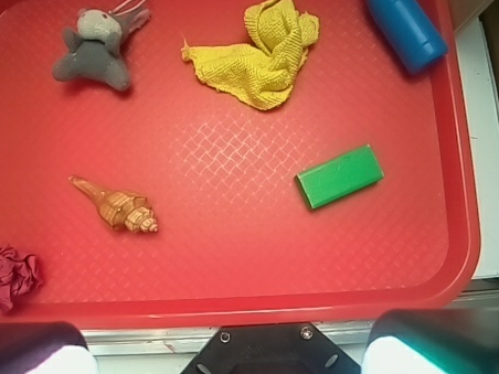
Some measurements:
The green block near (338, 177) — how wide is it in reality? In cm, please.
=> roughly 3.0 cm
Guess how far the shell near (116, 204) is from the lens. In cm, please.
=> roughly 27.9 cm
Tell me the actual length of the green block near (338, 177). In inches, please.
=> roughly 2.6 in
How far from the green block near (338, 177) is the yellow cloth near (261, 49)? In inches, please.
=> roughly 4.8 in
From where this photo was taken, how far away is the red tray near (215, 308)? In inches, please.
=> roughly 10.7 in
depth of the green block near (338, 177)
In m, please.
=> roughly 0.280 m
